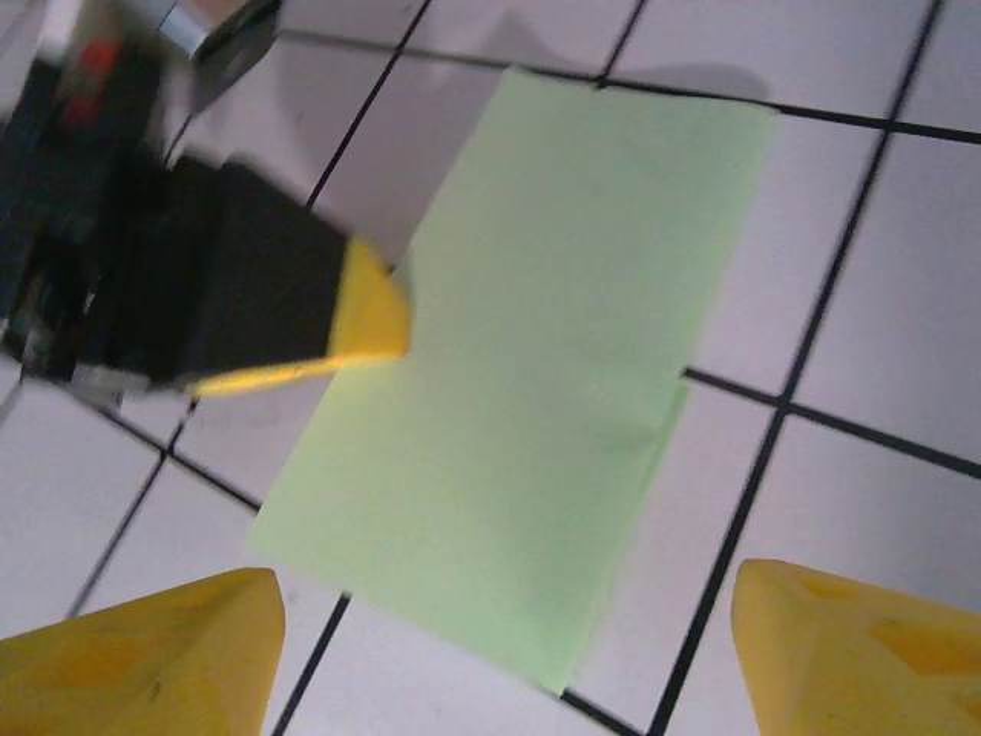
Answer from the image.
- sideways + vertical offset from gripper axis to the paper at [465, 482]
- Left 1.0cm; down 4.7cm
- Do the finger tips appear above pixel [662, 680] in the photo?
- Yes
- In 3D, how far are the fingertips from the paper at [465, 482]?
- About 10.4cm
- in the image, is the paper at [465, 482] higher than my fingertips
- Yes
